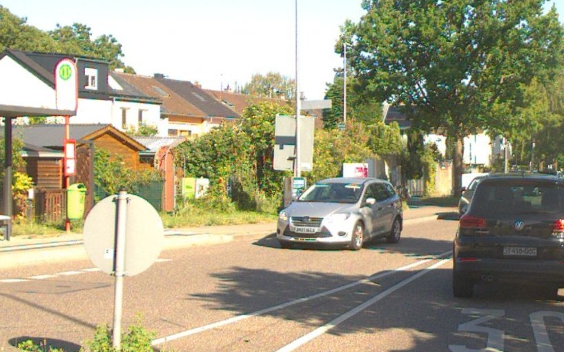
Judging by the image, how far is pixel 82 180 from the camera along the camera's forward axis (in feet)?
96.4

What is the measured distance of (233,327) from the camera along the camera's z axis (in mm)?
11246

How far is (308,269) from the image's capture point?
1821 centimetres

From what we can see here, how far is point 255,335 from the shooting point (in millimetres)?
10798

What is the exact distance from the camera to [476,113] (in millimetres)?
57457

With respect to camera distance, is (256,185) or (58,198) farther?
(256,185)

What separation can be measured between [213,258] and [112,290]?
221 inches

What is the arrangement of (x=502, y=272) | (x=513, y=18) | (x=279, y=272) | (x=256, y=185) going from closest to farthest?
(x=502, y=272) → (x=279, y=272) → (x=256, y=185) → (x=513, y=18)

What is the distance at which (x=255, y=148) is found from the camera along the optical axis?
38620 millimetres

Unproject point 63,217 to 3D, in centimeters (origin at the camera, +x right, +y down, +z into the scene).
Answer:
(-486, 88, 2555)

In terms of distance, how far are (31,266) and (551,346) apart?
10.3 m

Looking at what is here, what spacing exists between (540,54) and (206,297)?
147 ft

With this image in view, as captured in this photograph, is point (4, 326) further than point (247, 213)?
No

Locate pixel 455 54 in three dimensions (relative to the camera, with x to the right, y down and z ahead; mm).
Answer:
(8849, -5922, 56332)

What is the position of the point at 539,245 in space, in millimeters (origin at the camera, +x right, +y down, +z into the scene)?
(3218, 831, 13712)

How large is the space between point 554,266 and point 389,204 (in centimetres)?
1100

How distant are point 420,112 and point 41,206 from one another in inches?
1415

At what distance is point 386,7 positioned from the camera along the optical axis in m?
61.0

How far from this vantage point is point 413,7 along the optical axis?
5838cm

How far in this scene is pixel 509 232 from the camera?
13.9 meters

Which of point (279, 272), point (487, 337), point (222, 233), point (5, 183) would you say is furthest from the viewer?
point (222, 233)

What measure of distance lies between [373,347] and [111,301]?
416 cm
